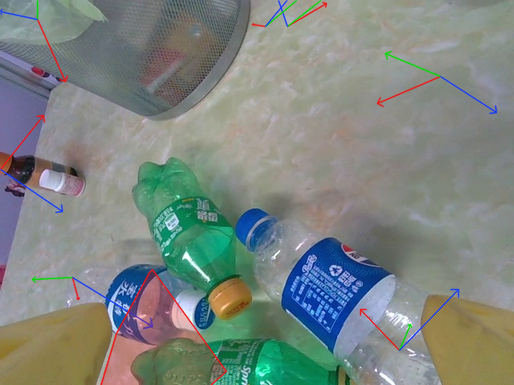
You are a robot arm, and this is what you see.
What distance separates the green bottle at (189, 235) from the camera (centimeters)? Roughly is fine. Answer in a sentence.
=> It's roughly 23 cm from the lens.
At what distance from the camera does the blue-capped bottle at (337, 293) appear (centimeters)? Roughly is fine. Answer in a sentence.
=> I'd estimate 16 cm.
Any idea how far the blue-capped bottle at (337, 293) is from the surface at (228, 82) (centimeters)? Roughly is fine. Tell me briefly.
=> About 26 cm, straight-line.
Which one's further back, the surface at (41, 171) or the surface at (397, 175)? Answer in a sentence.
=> The more distant is the surface at (41, 171).
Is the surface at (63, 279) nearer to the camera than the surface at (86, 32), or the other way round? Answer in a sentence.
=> It looks like the surface at (86, 32) is nearer.
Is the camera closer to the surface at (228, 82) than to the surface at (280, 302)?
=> No.
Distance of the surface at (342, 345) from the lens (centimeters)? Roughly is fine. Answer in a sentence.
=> That's 16 cm.
